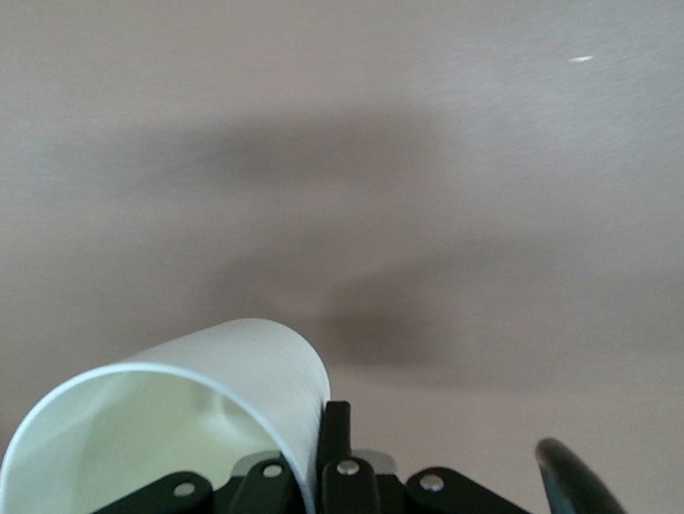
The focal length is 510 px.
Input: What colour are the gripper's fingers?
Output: Black
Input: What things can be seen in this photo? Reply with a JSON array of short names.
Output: ["cup", "gripper", "surface"]
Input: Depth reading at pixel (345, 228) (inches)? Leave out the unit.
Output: 9.2
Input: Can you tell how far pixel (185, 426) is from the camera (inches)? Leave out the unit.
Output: 7.3
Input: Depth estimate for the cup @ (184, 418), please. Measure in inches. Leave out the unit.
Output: 7.3
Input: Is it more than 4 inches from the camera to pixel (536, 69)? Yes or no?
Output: Yes
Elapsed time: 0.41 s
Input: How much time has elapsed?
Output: The elapsed time is 0.41 s.
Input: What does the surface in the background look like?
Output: It is a plain, smooth, greyish-beige surface with soft shadows on it.
